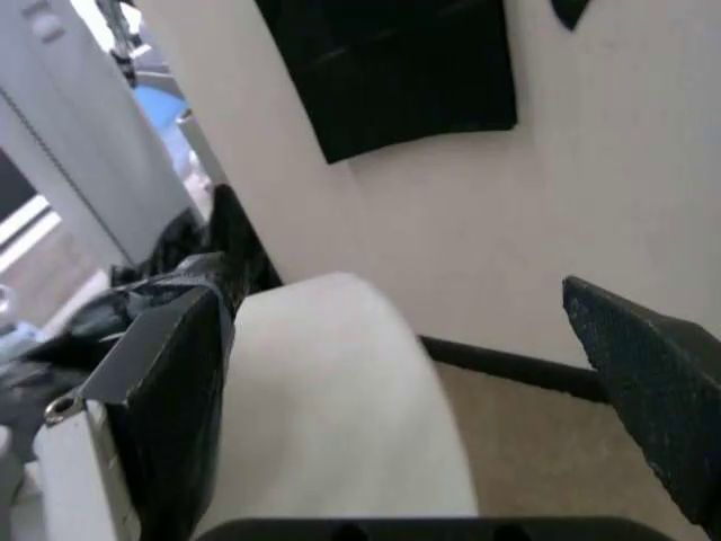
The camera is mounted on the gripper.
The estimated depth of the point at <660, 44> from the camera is 14 in.
